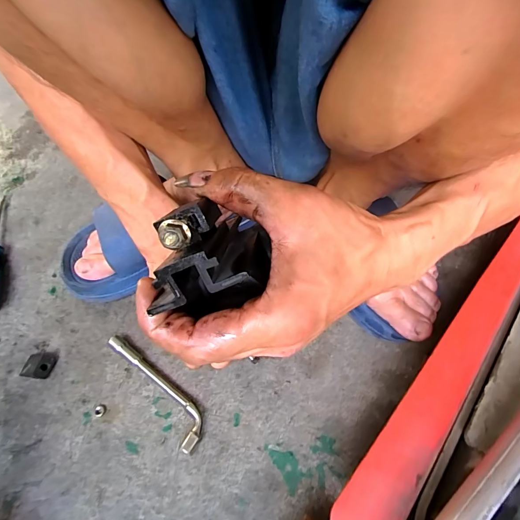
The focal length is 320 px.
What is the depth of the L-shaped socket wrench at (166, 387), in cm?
33.0
